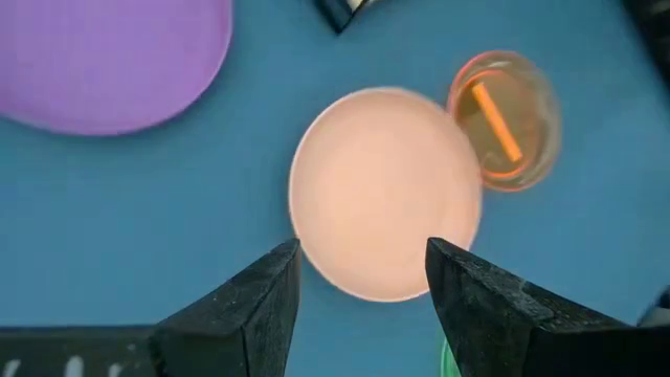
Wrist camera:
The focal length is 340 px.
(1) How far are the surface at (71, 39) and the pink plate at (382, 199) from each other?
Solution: It's about 283 millimeters.
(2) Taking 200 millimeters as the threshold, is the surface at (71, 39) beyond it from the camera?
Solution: yes
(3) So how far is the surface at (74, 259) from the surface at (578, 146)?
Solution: I get 552 millimeters.
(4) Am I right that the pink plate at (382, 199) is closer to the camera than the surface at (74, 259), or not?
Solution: no
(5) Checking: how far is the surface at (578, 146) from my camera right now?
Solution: Around 435 millimeters.
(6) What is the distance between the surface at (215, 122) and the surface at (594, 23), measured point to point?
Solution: ~507 millimeters
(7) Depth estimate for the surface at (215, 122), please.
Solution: Maybe 288 millimeters.
